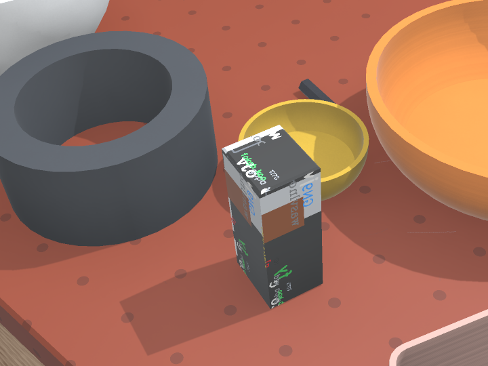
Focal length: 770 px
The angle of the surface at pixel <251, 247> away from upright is 0 degrees.
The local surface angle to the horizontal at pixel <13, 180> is 89 degrees.
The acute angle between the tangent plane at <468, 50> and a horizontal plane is 64 degrees.
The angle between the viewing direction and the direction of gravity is 46 degrees.
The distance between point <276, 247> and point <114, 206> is 3.3 in.
